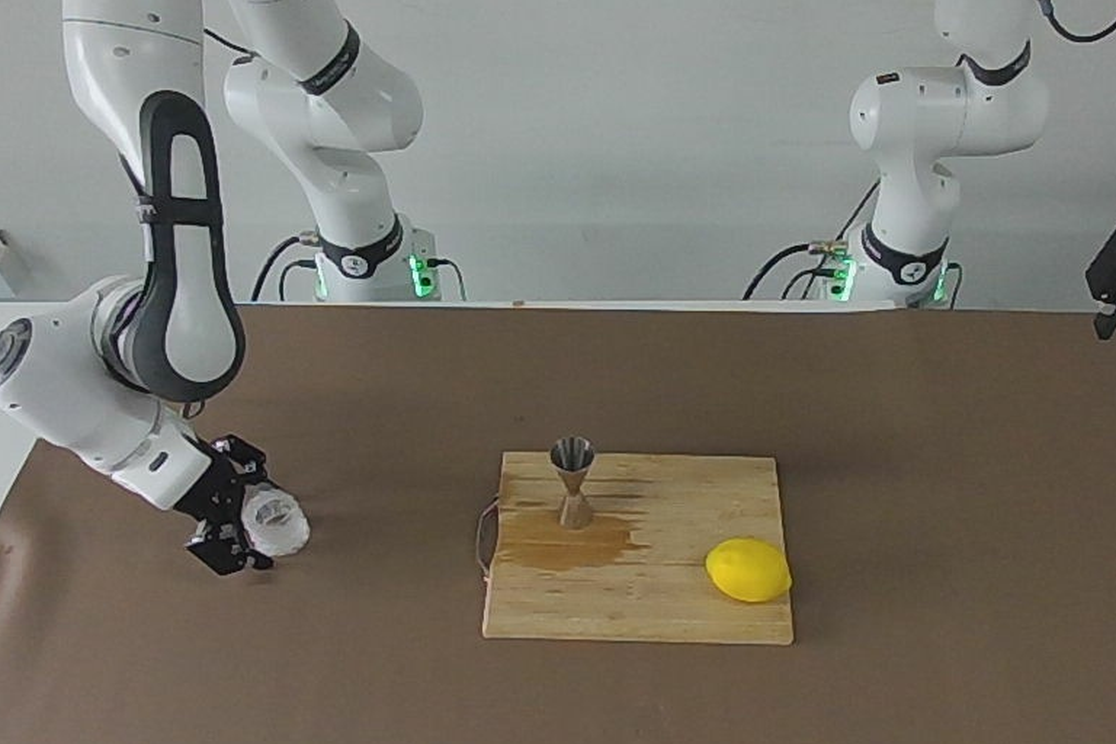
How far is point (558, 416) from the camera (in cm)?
113.6
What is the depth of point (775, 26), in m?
1.562
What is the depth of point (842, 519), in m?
1.049
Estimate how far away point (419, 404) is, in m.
1.144
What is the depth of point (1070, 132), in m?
1.746
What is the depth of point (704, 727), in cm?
89.8
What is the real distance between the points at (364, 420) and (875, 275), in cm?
77.5
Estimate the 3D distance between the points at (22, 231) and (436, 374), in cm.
129.4
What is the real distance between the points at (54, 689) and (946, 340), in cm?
113.8
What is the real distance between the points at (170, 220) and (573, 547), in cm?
50.6
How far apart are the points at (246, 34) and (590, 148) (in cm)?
86.2
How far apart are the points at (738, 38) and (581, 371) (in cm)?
79.5
